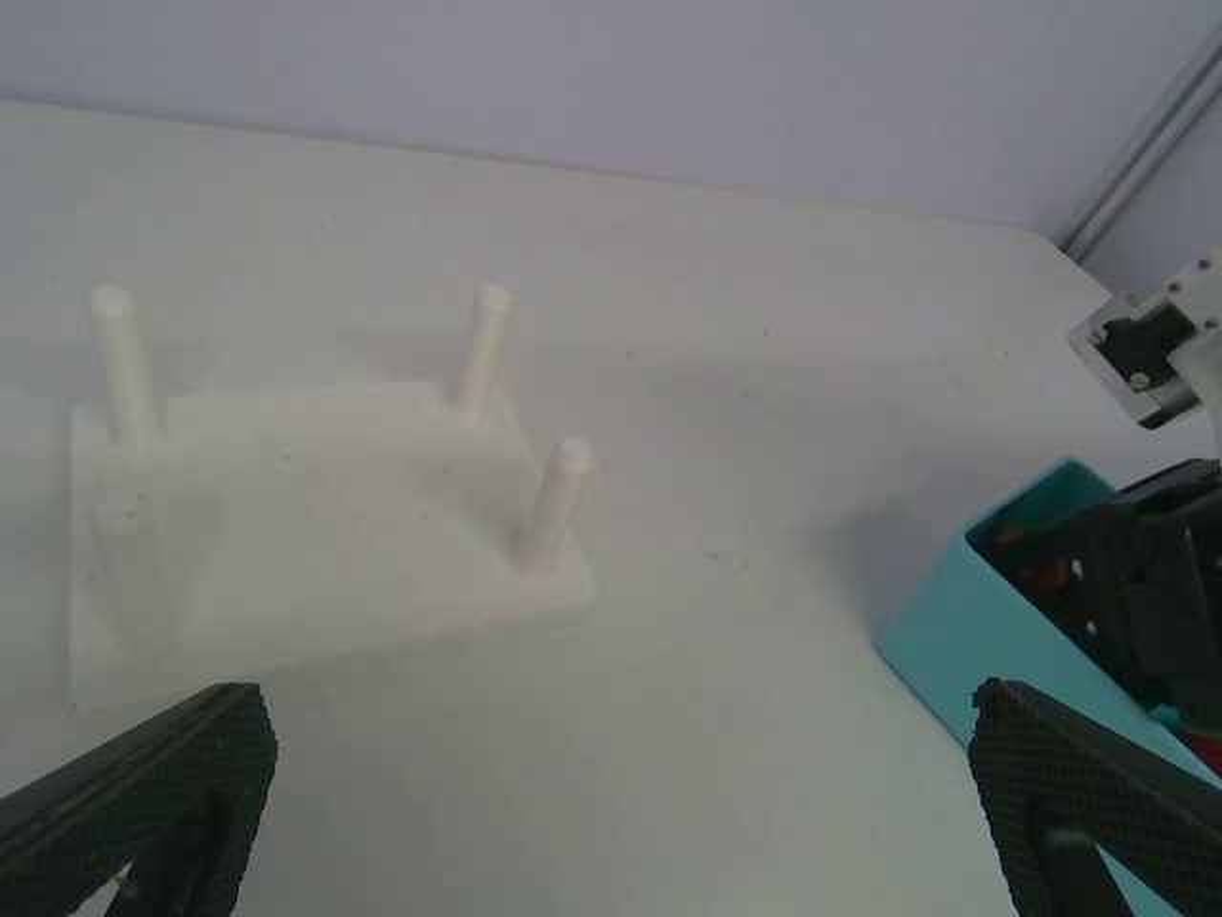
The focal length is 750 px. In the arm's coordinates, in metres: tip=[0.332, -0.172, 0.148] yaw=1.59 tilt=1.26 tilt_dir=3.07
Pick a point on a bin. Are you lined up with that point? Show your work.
Bin: pixel (984, 612)
Where the gripper would land, going straight down: below the picture
Error right in the picture: about 0.156 m
Error up in the picture: about 0.104 m
Picture right, in the arm's axes = (cos(yaw), sin(yaw)) = (cos(1.59), sin(1.59)) = (-0.019, 1.000)
Picture up, in the arm's axes = (-sin(yaw), cos(yaw)) = (-1.000, -0.019)
Move = error right * picture right + error up * picture up = 0.156 * (-0.019, 1.000) + 0.104 * (-1.000, -0.019) = (-0.107, 0.154) m
Target = tip + move = (0.332, -0.172) + (-0.107, 0.154) = (0.225, -0.018) m
Distance to move = sqrt((-0.107)^2 + 0.154^2) = 0.188 m
Lined up (within 0.02 m)? 0.188 >= 0.02, so no
